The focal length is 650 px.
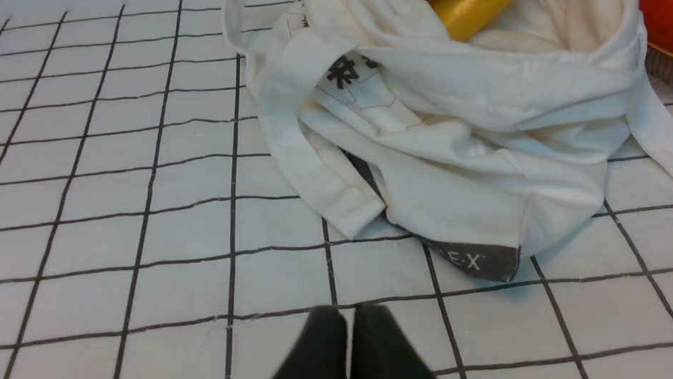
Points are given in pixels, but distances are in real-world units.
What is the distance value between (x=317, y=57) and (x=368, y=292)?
10.7 cm

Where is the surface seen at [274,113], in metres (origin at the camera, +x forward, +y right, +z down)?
(0.318, -0.031, -0.037)

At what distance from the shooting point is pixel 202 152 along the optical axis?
37.4cm

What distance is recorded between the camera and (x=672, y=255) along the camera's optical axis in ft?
0.993

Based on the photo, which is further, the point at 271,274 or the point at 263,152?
the point at 263,152

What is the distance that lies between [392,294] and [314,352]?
0.653 feet

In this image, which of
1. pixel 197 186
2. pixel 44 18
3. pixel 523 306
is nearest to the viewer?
pixel 523 306

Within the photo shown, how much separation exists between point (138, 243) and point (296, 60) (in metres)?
0.119

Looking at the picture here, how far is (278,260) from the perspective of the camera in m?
0.309

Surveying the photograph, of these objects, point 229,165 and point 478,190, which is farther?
point 229,165

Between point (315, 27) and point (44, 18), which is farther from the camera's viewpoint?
point (44, 18)

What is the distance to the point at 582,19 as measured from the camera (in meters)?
0.374

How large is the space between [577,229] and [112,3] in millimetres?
393

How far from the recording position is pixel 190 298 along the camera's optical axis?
11.55 inches

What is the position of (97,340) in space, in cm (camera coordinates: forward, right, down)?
(27.8, -10.2, 6.5)

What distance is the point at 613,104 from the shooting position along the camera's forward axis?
294mm

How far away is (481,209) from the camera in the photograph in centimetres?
29.8

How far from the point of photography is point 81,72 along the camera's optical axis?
0.443 meters

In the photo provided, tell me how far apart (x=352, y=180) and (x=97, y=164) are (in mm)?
148

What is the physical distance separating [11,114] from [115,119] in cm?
6.7

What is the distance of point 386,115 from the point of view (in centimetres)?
31.1

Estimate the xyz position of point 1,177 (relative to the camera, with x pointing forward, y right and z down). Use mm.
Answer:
(361, -186, -6)

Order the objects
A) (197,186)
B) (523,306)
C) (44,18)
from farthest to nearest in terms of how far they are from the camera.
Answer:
1. (44,18)
2. (197,186)
3. (523,306)
